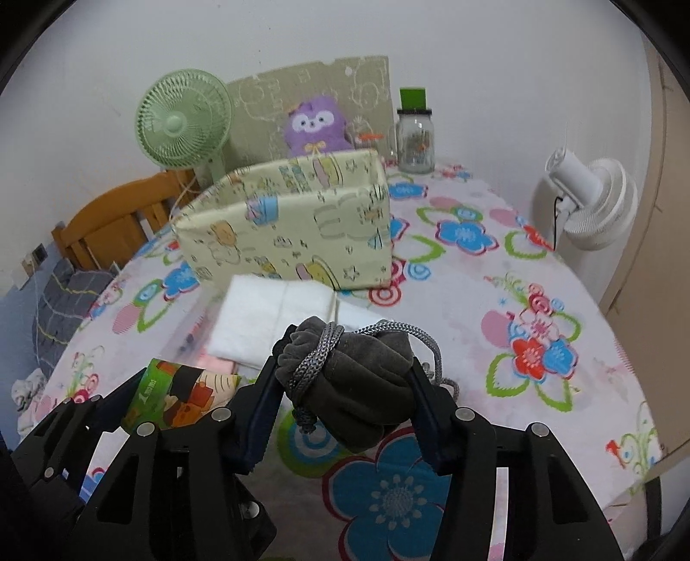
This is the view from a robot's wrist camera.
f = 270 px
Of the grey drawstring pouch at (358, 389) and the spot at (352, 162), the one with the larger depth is the spot at (352, 162).
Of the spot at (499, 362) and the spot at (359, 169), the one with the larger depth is the spot at (359, 169).
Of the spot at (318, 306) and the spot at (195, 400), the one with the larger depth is the spot at (318, 306).
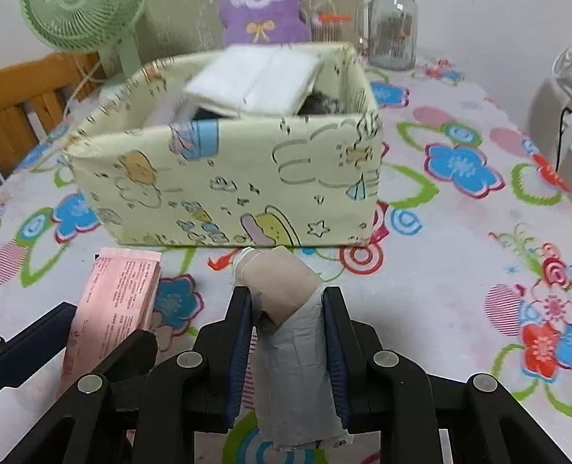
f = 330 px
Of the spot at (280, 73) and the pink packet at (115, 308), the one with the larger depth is the spot at (280, 73).
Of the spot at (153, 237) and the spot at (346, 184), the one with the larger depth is the spot at (153, 237).
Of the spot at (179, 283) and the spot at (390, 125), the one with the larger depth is the spot at (390, 125).
